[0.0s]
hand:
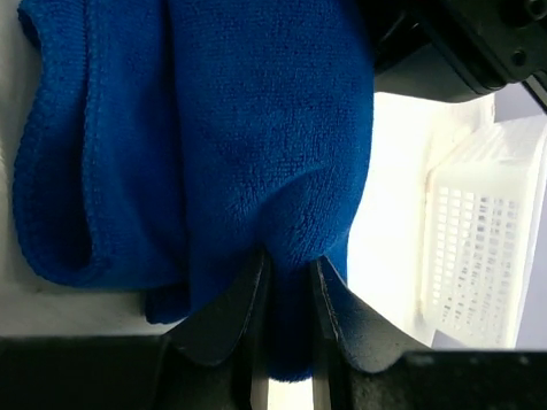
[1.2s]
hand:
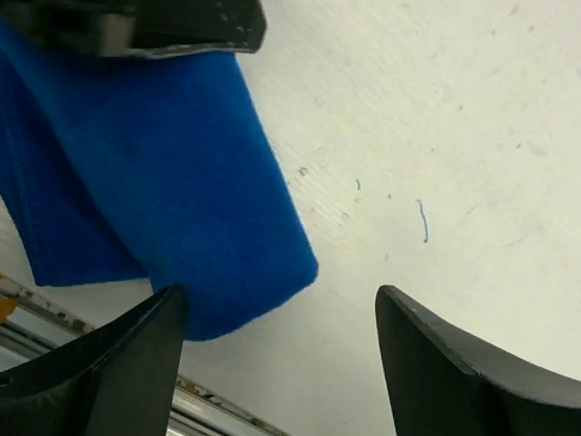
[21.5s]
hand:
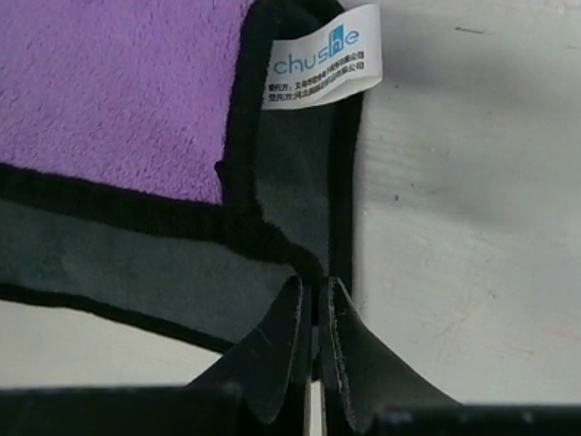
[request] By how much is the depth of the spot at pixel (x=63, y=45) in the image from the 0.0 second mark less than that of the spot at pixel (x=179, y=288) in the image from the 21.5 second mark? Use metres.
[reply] 0.165 metres
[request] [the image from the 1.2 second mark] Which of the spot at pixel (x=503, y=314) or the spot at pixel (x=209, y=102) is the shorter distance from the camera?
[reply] the spot at pixel (x=209, y=102)
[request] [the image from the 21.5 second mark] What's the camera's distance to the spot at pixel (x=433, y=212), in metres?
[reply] ~0.219 metres
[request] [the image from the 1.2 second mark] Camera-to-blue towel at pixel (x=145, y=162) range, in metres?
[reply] ~0.156 metres
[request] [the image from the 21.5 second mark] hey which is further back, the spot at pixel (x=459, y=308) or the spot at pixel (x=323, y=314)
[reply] the spot at pixel (x=459, y=308)
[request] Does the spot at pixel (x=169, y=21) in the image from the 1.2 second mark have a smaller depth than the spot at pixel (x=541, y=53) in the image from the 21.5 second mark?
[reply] yes
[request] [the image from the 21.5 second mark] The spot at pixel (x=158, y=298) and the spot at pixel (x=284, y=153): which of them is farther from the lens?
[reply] the spot at pixel (x=158, y=298)
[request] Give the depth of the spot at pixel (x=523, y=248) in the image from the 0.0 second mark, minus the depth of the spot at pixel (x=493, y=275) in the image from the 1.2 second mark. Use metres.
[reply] 0.137 metres
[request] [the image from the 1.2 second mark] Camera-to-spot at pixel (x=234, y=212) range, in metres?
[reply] ~0.164 metres
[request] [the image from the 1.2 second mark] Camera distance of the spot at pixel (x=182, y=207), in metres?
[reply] ~0.158 metres
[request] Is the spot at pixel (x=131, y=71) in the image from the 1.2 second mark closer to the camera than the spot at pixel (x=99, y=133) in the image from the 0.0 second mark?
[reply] no
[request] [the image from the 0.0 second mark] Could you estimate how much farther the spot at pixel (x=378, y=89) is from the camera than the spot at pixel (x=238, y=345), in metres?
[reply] ~0.088 metres
